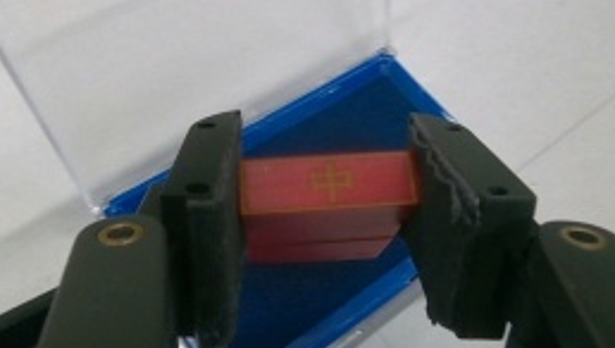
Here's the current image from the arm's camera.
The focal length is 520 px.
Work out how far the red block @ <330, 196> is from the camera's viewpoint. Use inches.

~4.0 inches.

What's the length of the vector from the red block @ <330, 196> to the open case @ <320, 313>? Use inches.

~3.0 inches.

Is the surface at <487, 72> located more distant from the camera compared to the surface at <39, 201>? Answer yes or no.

Yes.

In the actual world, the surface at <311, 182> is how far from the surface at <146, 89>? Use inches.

~5.6 inches.

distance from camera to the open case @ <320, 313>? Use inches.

~6.5 inches.

